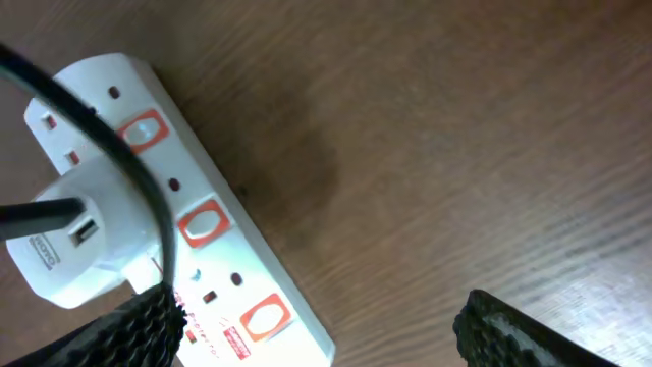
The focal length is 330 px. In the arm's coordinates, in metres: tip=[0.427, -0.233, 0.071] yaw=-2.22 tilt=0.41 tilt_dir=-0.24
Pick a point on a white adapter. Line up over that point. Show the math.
White adapter: pixel (71, 245)
Going straight down, the gripper lands at: (349, 241)
Gap right in the picture ~ -0.108 m
Gap up in the picture ~ 0.006 m
Picture right, in the arm's axes = (cos(yaw), sin(yaw)) = (cos(-2.22), sin(-2.22)) = (-0.605, -0.797)
Picture up, in the arm's axes = (-sin(yaw), cos(yaw)) = (0.797, -0.605)
Move = gap right * picture right + gap up * picture up = -0.108 * (-0.605, -0.797) + 0.006 * (0.797, -0.605) = (0.070, 0.082) m
New position = tip + move = (0.427, -0.233) + (0.070, 0.082) = (0.497, -0.151) m
Distance to move = sqrt(0.070**2 + 0.082**2) = 0.108 m
Lined up already (within 0.02 m)? 0.108 >= 0.02, so no
